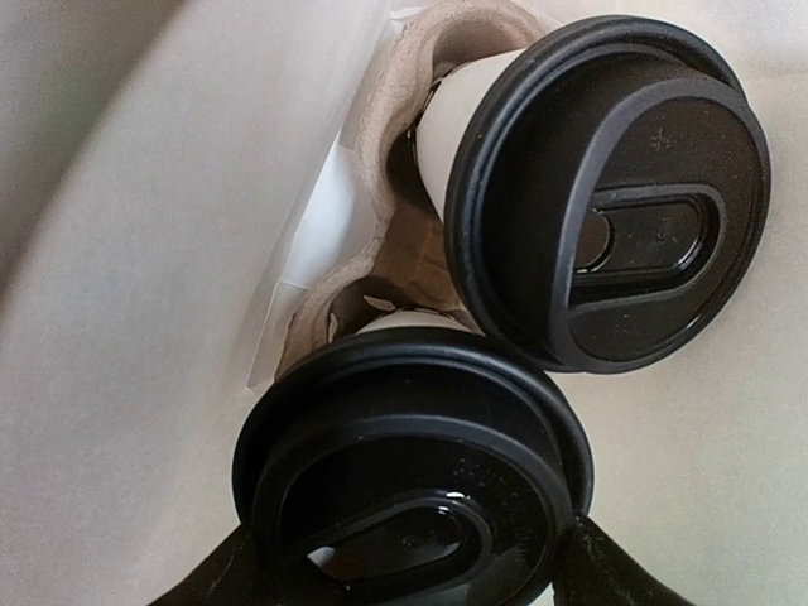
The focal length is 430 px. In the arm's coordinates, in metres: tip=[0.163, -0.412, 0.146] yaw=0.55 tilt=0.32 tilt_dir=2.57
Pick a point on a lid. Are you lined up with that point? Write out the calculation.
Lid: pixel (417, 457)
Spot straight below the gripper: (415, 533)
Offset right in the picture: about 0.003 m
Offset up in the picture: about 0.032 m
Picture right, in the arm's axes = (cos(yaw), sin(yaw)) = (cos(0.55), sin(0.55)) = (0.853, 0.523)
Picture up, in the arm's axes = (-sin(yaw), cos(yaw)) = (-0.523, 0.853)
Move = offset right * picture right + offset up * picture up = 0.003 * (0.853, 0.523) + 0.032 * (-0.523, 0.853) = (-0.014, 0.029) m
Target = tip + move = (0.163, -0.412) + (-0.014, 0.029) = (0.149, -0.383) m
Distance to move = sqrt((-0.014)^2 + 0.029^2) = 0.032 m
Lined up (within 0.02 m)? 0.032 >= 0.02, so no
